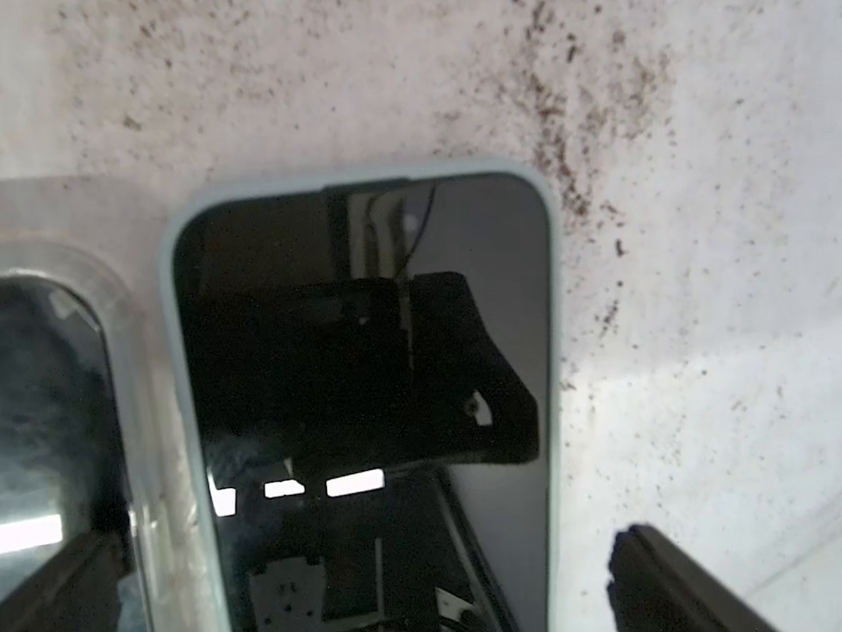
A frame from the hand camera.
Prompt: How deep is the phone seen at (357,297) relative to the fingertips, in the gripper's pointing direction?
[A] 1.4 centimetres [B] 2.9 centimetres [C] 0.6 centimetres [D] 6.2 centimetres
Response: [B] 2.9 centimetres

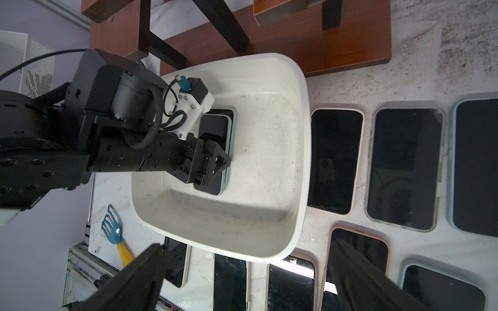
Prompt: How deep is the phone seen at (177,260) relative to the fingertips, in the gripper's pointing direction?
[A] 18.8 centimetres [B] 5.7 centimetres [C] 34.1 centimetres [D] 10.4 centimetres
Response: [A] 18.8 centimetres

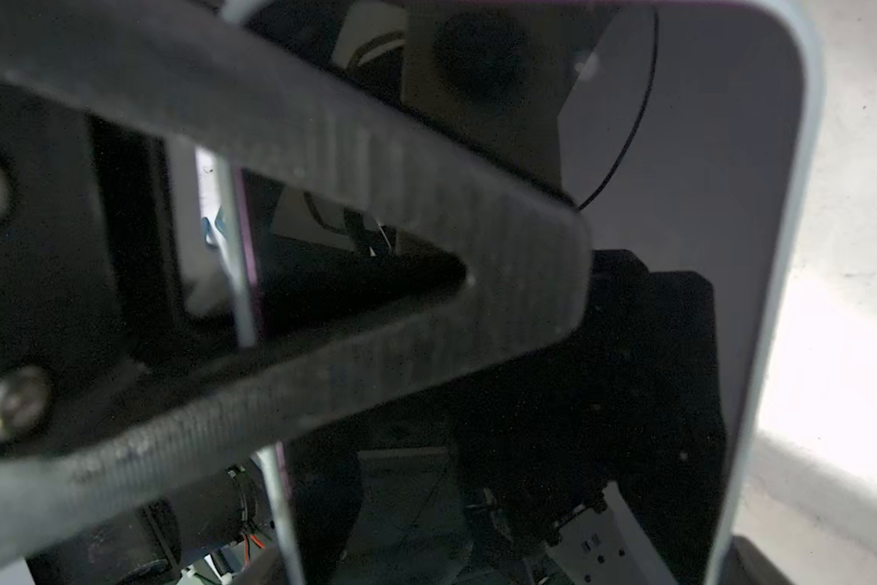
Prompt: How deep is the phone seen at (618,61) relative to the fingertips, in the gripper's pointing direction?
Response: 0.6 centimetres

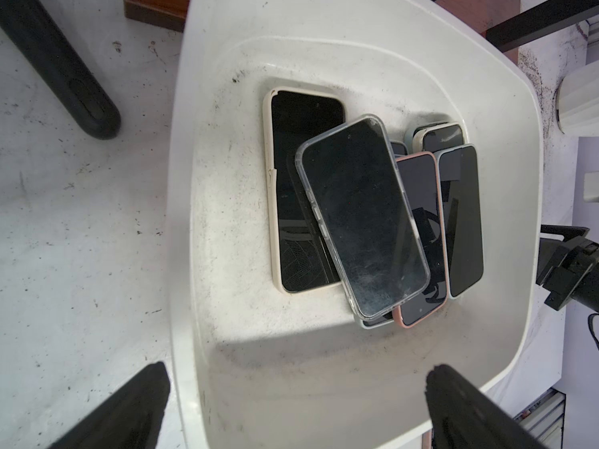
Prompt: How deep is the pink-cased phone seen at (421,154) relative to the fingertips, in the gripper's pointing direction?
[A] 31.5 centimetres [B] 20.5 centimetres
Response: [B] 20.5 centimetres

